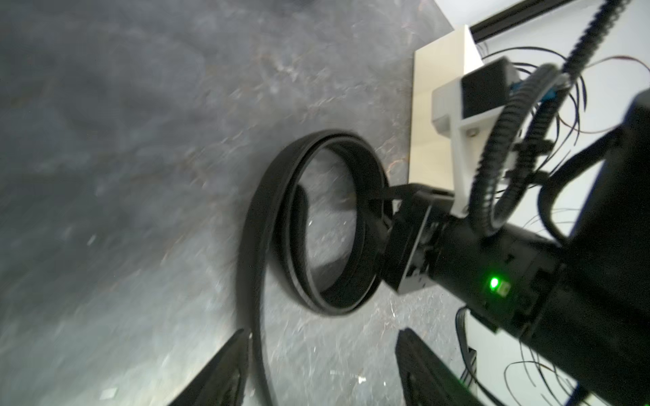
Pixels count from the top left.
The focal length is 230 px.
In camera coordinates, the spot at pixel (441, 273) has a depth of 158 millimetres.
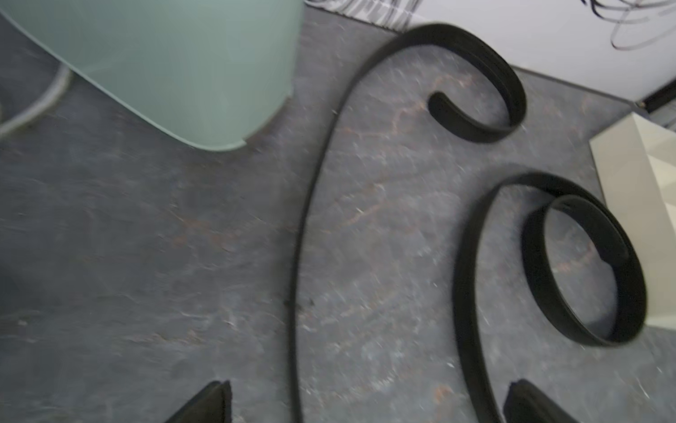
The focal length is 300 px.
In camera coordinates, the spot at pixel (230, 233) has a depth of 262 millimetres.
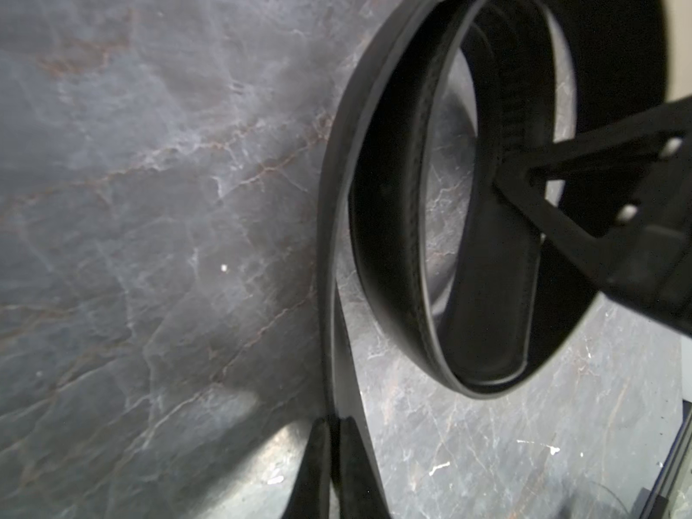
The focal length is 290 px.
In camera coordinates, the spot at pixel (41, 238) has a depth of 67 millimetres.
